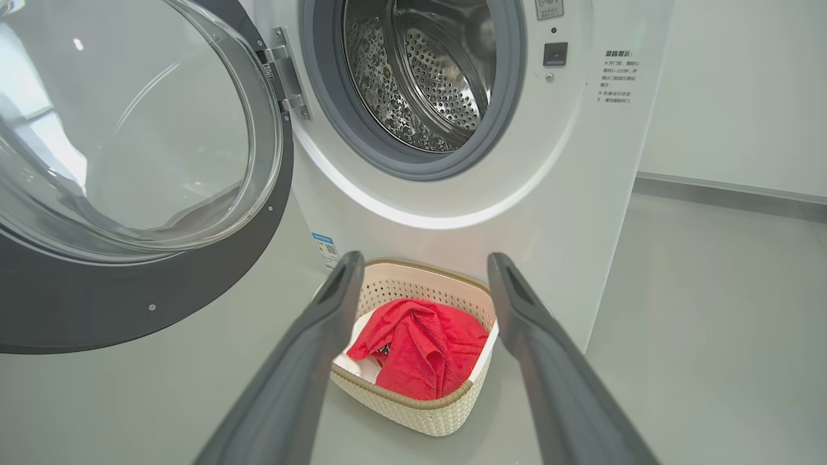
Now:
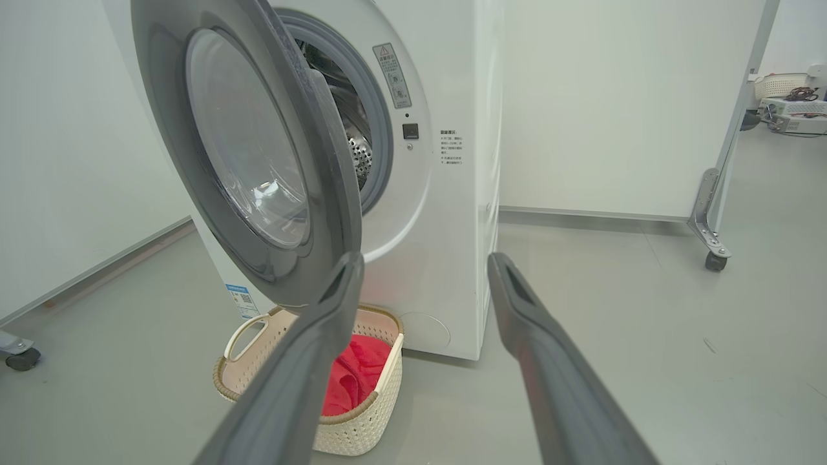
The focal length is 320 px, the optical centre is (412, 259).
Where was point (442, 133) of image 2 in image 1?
[608, 55]
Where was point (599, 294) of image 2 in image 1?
[749, 290]
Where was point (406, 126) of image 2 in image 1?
[549, 47]
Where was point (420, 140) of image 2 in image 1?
[568, 67]
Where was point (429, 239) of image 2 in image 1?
[555, 205]
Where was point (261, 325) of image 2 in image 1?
hidden
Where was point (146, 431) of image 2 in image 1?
[235, 371]
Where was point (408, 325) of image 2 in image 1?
hidden
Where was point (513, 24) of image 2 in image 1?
out of view
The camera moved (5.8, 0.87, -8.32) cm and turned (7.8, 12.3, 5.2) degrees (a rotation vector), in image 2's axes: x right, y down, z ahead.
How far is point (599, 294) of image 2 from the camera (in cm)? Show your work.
Match in image 1: (749, 290)
Lens distortion: too large to triangulate
Depth by eye ≈ 81.1 cm
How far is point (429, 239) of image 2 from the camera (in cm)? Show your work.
Match in image 1: (555, 205)
Lens distortion: small
Corrected for the turn = (555, 205) rotated by (-7.8, -12.3, -5.2) degrees = (474, 243)
Disparity in x = 474 - 429 = 45 px
Pixels from centre = 474 - 412 = 62 px
Depth = (focal length × move right - pixels from centre × move ahead) / disparity = (320 × 5.8 - 62 × (-8.32)) / 45 = (1856 - (-515.84)) / 45 = 2371.84 / 45 = 52.7 cm
